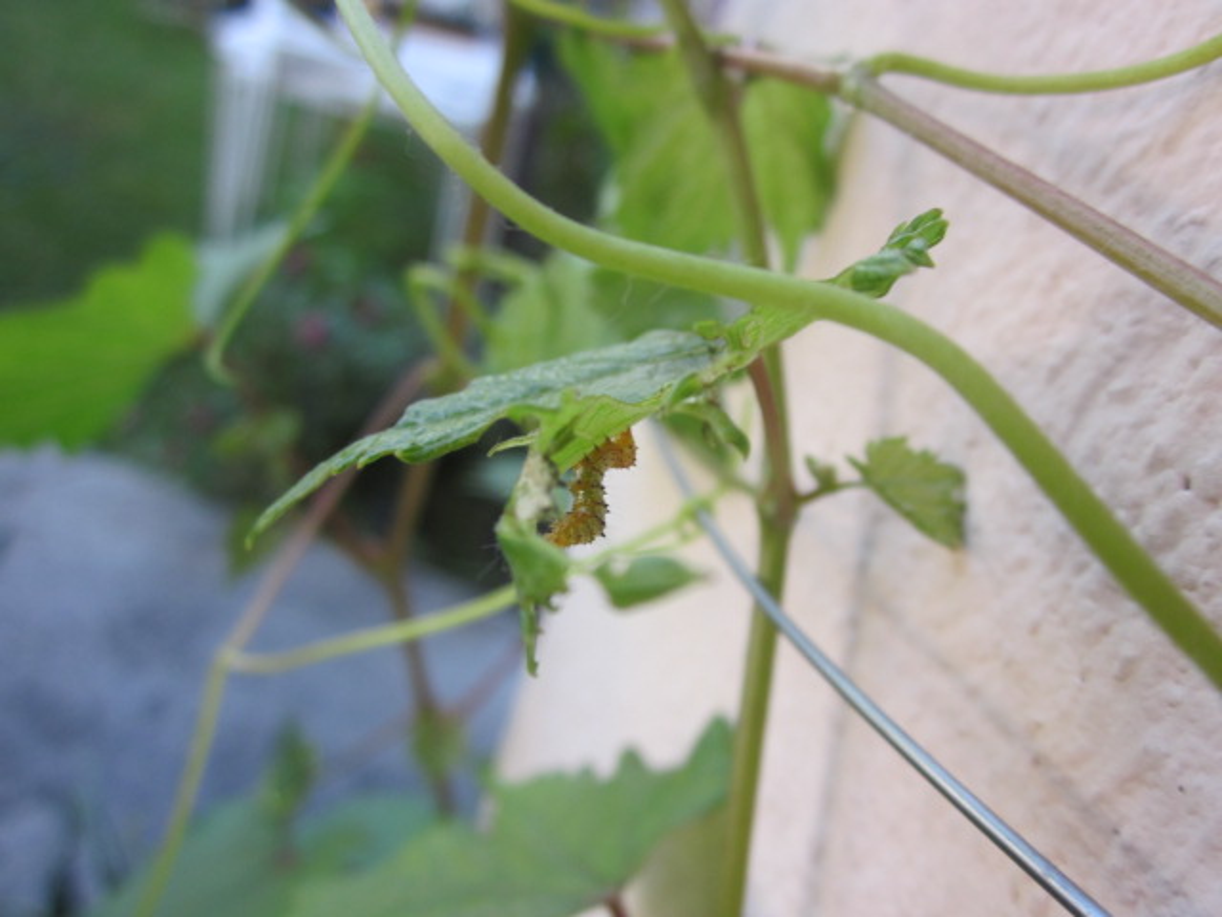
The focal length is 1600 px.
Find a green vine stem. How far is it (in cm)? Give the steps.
Location: (289, 237)
Endpoints: (209, 371), (377, 92)
Size in the image = √((377 − 209)² + (371 − 92)²) = 326 px
Real size ≈ 5.8 cm
Depth = focal length × real size ÷ size in the image = 1600 × 5.8 ÷ 326 = 28.5 cm
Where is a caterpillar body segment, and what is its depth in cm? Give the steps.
Location: (592, 491)
Endpoints: (564, 547), (629, 428)
Size in the image = √((629 − 564)² + (547 − 428)²) = 136 px
Real size ≈ 1.3 cm
Depth = focal length × real size ÷ size in the image = 1600 × 1.3 ÷ 136 = 15.3 cm
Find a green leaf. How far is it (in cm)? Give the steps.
Location: (535, 400)
Endpoints: (260, 518), (722, 350)
Size in the image = √((722 − 260)² + (518 − 350)²) = 492 px
Real size ≈ 4.7 cm
Depth = focal length × real size ÷ size in the image = 1600 × 4.7 ÷ 492 = 15.3 cm
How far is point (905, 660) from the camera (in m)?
0.214
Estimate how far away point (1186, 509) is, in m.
0.168
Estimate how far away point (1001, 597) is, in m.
0.195
